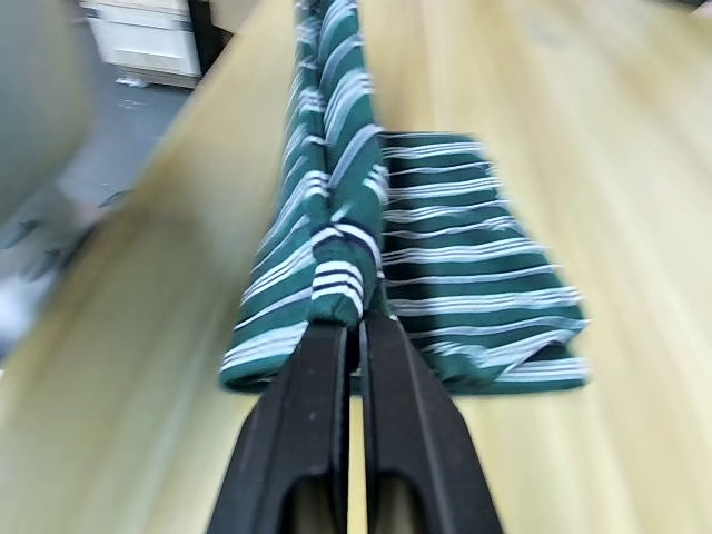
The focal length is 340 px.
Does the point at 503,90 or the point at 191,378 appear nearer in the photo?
the point at 191,378

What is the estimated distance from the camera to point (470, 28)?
485 millimetres

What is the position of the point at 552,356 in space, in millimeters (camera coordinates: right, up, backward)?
(107, -37, -185)

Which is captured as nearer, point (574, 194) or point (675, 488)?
point (675, 488)

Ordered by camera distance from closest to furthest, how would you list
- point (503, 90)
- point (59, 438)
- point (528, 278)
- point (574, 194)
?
point (59, 438) → point (528, 278) → point (574, 194) → point (503, 90)

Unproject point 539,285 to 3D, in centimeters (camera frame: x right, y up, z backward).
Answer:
(11.2, 0.2, -20.7)

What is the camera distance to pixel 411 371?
6.8 cm

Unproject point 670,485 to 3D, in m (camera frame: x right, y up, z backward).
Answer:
(0.153, -0.096, -0.161)

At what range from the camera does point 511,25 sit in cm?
50.9

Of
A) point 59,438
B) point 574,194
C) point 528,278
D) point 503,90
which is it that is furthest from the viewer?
point 503,90

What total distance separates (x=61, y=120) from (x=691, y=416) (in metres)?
0.364

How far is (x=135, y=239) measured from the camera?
221mm

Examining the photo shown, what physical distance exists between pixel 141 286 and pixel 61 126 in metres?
0.090

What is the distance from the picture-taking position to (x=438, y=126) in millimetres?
328

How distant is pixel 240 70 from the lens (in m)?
0.349

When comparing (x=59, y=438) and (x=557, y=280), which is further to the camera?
(x=557, y=280)

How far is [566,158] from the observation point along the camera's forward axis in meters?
0.313

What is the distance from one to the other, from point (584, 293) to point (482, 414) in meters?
0.118

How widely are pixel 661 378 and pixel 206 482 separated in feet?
0.813

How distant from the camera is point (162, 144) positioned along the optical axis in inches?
10.77

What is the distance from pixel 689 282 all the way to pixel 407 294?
8.23 inches

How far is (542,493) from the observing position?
156mm

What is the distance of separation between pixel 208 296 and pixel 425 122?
0.260 meters
